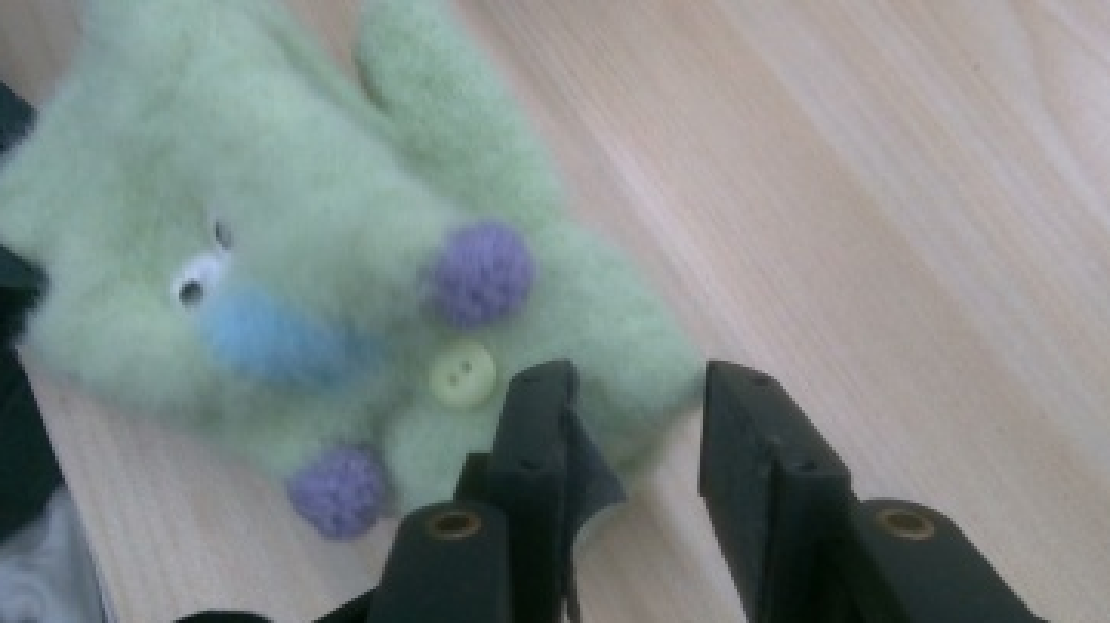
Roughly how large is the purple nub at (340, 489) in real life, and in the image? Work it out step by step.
Actual size ≈ 1.4 cm
Opposite edges: (319, 457), (367, 529)
Size in pixels = √((367 - 319)² + (529 - 457)²) = 87 px
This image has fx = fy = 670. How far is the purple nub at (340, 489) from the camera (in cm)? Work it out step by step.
Depth = focal length × actual size / size in pixels = 670 × 1.4 / 87 = 10.8 cm
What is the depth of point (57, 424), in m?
0.14
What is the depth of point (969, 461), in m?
0.14
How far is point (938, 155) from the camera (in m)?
0.16
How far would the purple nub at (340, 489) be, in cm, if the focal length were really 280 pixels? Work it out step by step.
Depth = focal length × actual size / size in pixels = 280 × 1.4 / 87 = 4.5 cm
